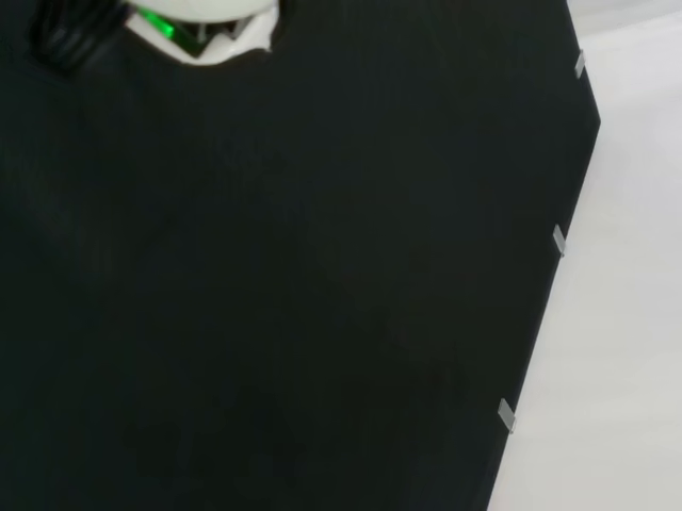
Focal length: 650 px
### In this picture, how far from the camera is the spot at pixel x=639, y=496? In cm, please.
approximately 65.0 cm

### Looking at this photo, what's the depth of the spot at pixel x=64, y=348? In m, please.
approximately 0.320 m

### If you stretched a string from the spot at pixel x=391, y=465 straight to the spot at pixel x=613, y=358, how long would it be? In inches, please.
approximately 13.5 in

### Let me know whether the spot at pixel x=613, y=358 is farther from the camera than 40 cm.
yes

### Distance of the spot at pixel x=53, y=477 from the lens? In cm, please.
approximately 31.6 cm

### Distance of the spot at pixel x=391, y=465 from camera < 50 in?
yes

